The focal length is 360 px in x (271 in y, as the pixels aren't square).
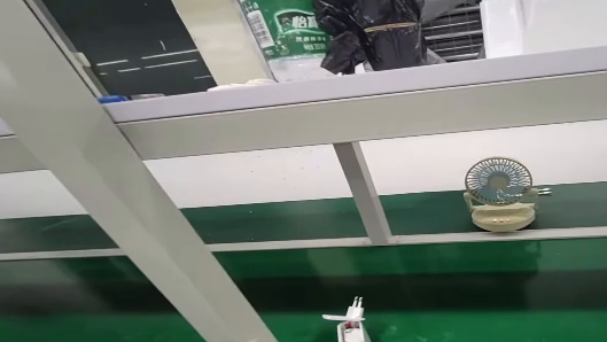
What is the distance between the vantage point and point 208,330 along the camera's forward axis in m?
0.428

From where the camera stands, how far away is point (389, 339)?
19.54 inches

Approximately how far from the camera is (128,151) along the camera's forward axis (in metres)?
0.381

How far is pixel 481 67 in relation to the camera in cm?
21.6

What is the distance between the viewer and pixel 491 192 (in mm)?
735

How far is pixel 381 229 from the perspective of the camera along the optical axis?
82.3cm
